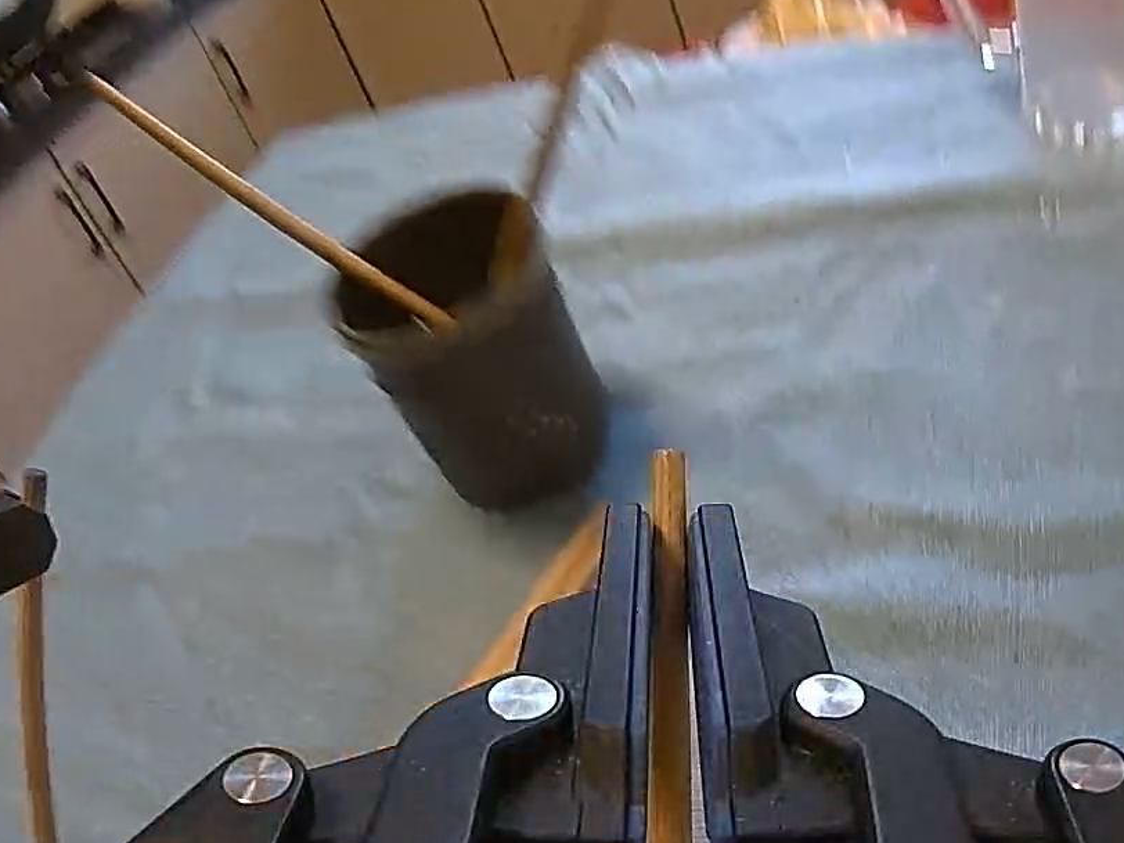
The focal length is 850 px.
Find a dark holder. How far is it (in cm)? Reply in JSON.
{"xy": [503, 397], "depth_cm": 28.4}
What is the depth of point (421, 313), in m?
0.294
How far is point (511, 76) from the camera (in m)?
1.641
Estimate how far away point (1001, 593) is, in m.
0.239
